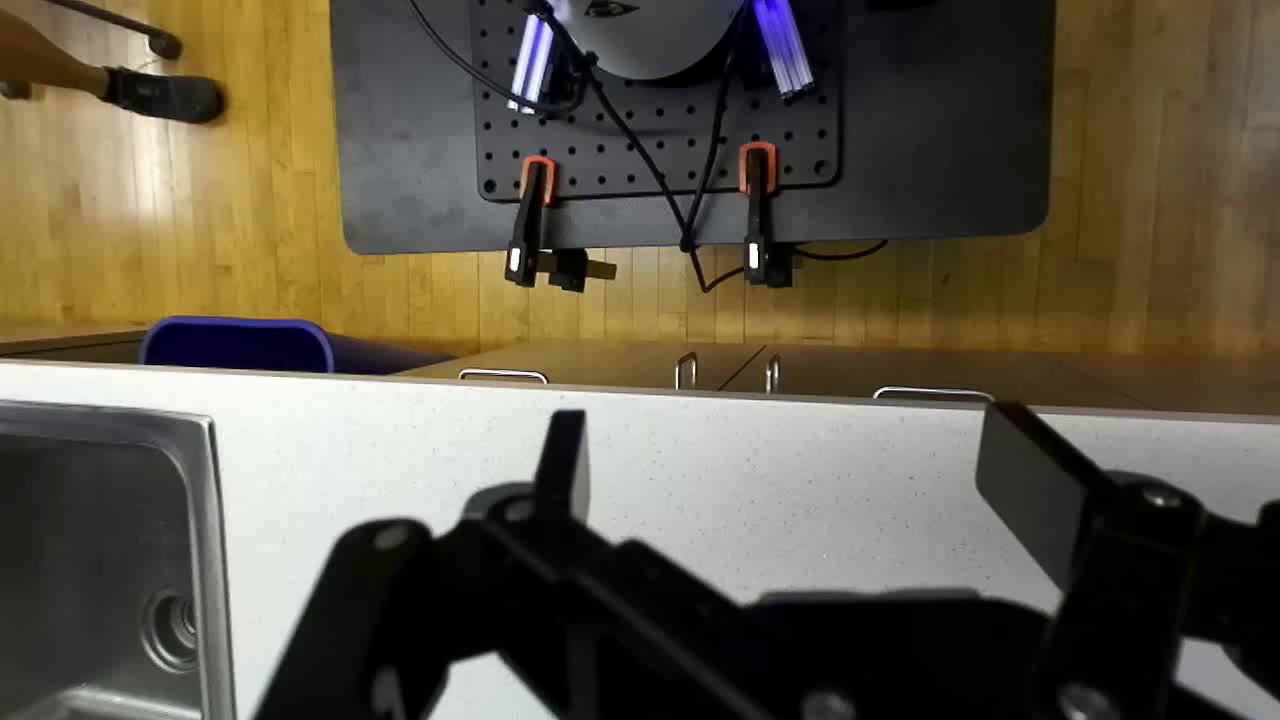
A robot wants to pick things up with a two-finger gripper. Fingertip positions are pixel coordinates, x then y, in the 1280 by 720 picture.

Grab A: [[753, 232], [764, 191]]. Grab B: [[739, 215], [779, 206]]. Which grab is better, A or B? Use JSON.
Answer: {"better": "B", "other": "too_narrow"}

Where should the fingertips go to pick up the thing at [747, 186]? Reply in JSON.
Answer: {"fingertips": [[738, 213], [780, 211]]}

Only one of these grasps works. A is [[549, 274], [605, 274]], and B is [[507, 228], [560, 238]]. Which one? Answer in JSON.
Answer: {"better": "B", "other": "misses"}

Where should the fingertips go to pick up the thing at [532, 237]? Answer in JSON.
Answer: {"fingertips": [[503, 229], [564, 224]]}

